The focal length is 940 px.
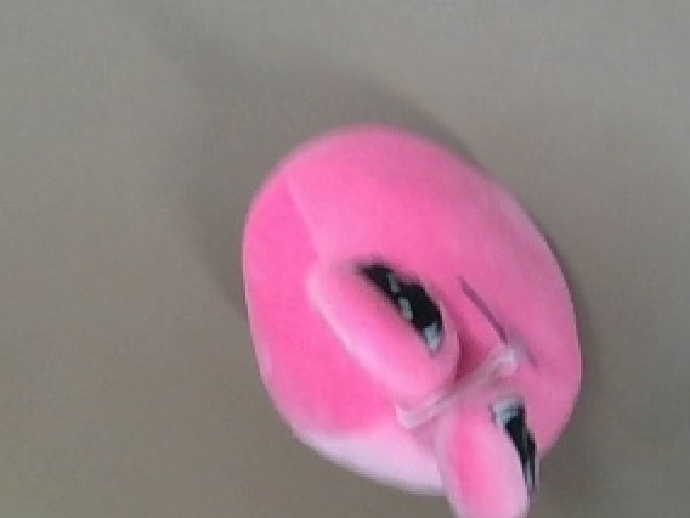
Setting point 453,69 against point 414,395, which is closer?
point 414,395

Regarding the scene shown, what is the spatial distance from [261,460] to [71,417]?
0.12m

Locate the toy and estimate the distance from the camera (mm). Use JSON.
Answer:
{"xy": [406, 312], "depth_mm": 339}

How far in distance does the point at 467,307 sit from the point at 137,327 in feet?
0.81

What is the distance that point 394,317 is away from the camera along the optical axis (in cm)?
33.3

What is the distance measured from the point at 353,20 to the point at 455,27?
51mm

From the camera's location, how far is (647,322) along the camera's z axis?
48.9 centimetres

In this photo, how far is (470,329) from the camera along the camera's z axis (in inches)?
14.48

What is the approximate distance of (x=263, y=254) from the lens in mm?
416

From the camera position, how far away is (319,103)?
49.3 centimetres

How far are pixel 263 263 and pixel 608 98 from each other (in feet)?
0.63

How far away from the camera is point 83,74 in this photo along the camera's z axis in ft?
1.69

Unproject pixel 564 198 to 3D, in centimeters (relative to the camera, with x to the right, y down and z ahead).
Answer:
(11.3, -3.1, 48.1)

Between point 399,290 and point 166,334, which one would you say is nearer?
point 399,290

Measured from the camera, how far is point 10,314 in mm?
565

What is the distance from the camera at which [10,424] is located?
1.923ft

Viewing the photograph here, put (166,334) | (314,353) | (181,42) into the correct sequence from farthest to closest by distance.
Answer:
(166,334)
(181,42)
(314,353)

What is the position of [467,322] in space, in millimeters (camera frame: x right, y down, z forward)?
(49, 25, 368)
